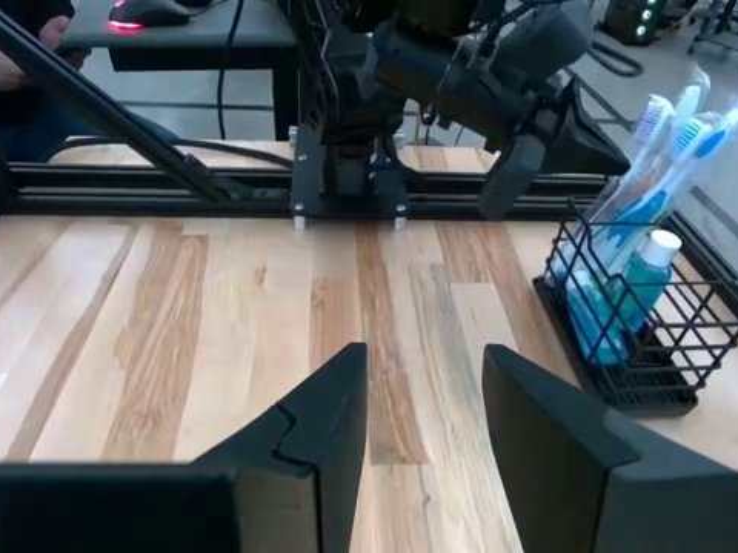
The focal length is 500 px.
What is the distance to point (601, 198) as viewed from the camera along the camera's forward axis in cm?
39.9

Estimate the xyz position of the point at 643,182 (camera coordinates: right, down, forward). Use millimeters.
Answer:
(208, -72, 371)

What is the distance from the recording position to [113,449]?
0.33 meters

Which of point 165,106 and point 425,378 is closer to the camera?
point 425,378

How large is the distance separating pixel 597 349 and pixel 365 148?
290 mm

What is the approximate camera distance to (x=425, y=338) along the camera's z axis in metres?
0.42

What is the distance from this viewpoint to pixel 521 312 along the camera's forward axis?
0.45m

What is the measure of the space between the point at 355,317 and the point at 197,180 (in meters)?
0.22

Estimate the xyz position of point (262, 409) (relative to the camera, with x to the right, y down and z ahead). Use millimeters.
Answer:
(-77, 96, 361)

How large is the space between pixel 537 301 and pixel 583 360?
8.3 cm

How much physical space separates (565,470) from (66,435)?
0.36 metres

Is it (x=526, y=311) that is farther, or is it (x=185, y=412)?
(x=526, y=311)

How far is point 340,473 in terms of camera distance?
2.86 inches

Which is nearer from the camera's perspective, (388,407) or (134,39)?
(388,407)

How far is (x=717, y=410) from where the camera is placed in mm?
382

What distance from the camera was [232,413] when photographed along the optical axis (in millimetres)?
358

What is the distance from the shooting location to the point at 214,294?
448 mm
